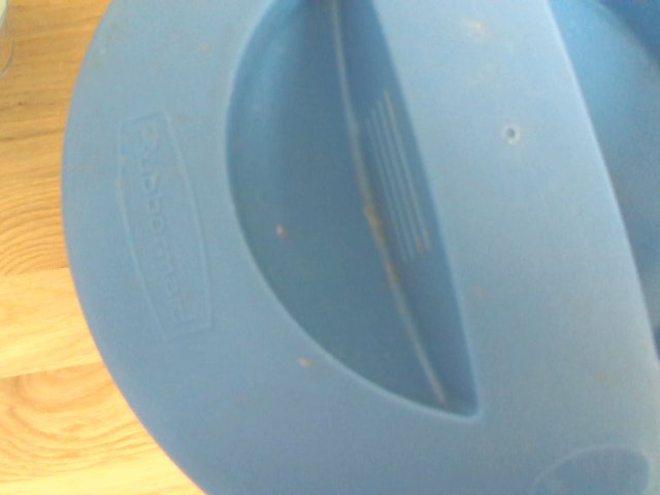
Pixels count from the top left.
In this image, the depth of the point at (59, 260) is roughly 11.7 inches.
The camera is separated from the point at (55, 176) by 12.0 inches.
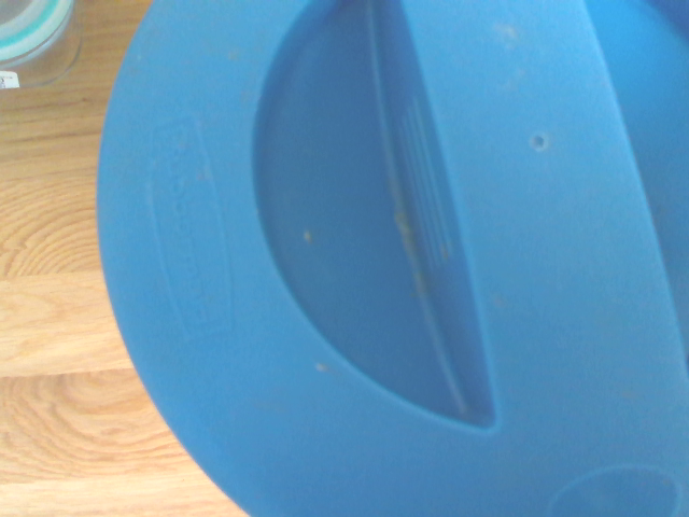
In this image, the depth of the point at (23, 403) is roughly 11.7 inches.
The camera is separated from the point at (214, 498) by 11.5 inches.
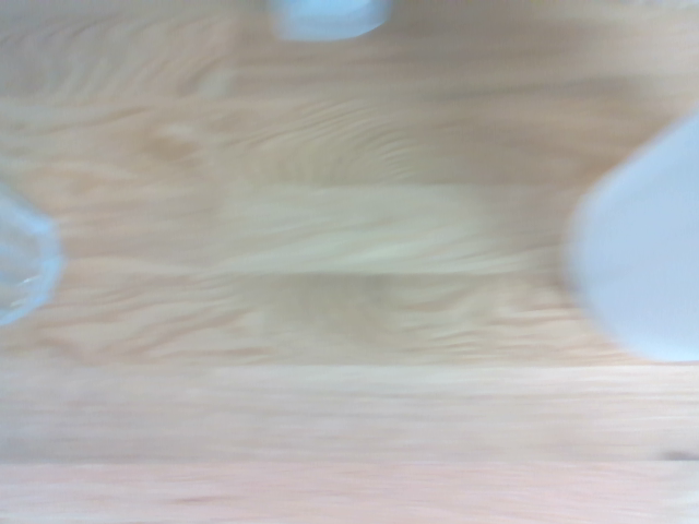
In this image, the depth of the point at (286, 20) is roughly 14.1 inches.
The camera is separated from the point at (431, 289) by 13.6 inches.
